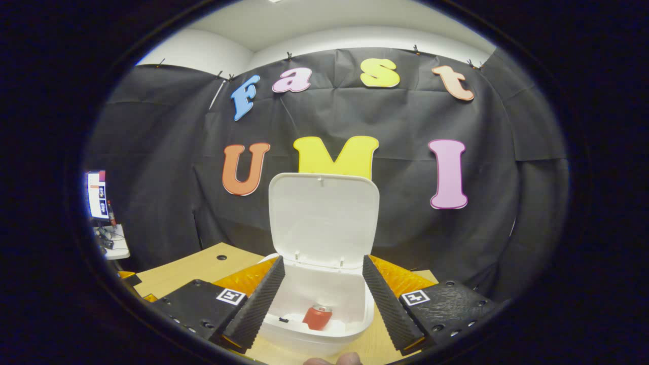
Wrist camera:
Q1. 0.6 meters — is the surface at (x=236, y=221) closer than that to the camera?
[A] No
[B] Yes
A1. A

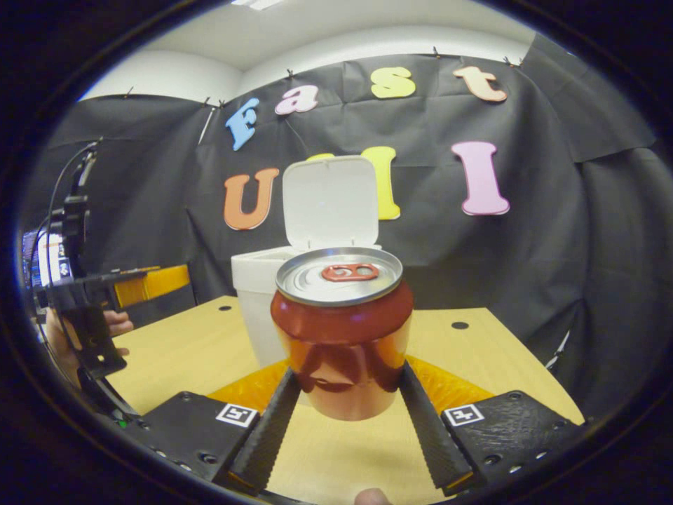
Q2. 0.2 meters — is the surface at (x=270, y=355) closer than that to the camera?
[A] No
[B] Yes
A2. A

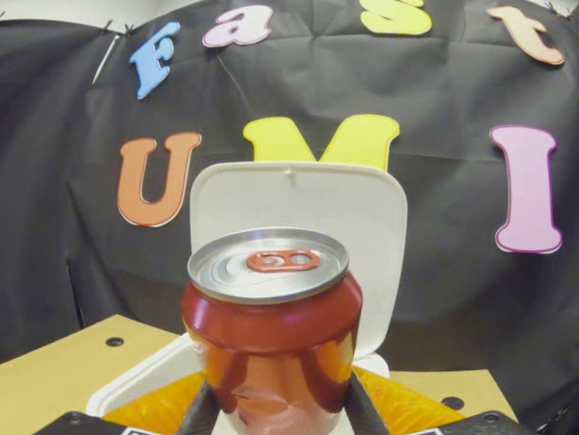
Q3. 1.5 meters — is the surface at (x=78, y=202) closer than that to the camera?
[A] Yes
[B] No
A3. A

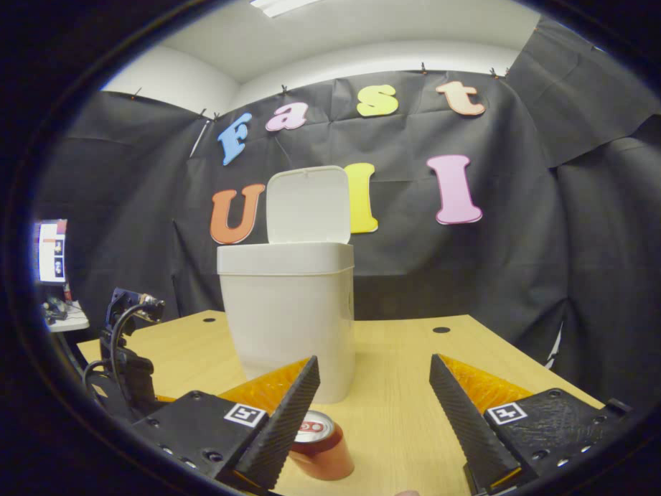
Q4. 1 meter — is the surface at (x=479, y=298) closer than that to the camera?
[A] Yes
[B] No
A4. A

